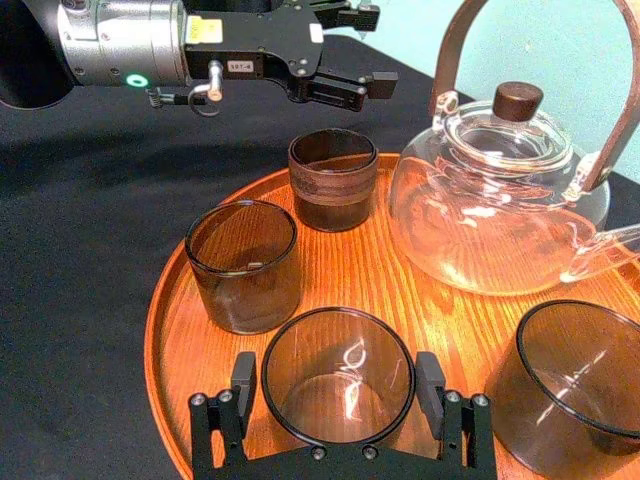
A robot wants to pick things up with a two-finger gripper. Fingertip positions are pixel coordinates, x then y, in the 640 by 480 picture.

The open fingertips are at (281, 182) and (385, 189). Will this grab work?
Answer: Yes

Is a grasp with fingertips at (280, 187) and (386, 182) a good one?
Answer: Yes

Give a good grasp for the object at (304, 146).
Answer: [[279, 181], [387, 181]]

